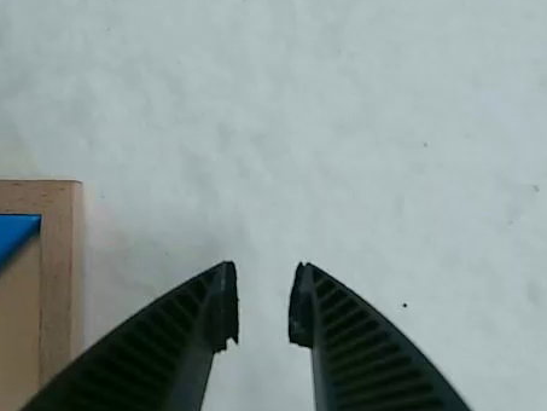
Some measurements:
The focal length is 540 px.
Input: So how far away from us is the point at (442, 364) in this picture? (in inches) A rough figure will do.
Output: Approx. 6 in
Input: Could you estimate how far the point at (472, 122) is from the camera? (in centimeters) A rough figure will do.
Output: Approx. 16 cm
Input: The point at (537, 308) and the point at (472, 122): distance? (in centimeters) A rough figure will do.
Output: Approx. 6 cm
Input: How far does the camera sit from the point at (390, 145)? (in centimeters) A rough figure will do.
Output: Approx. 16 cm
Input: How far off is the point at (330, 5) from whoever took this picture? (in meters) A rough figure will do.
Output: Approx. 0.17 m
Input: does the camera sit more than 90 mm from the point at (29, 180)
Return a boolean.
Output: True
